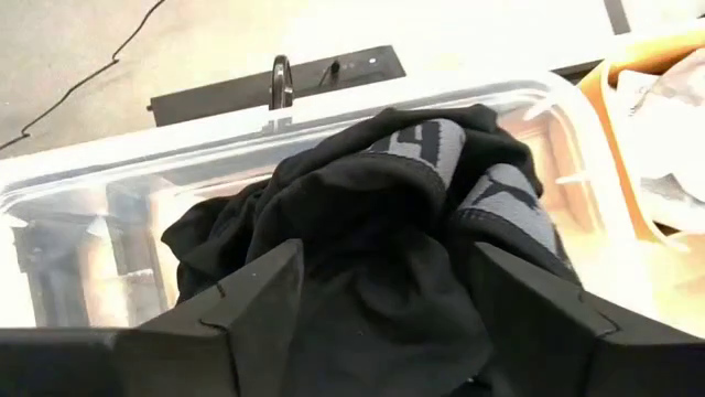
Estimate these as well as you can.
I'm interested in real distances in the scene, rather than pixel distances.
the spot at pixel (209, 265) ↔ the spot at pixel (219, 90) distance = 62.6 cm
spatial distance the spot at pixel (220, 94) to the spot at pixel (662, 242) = 72.3 cm
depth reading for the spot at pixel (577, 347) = 6.1 cm
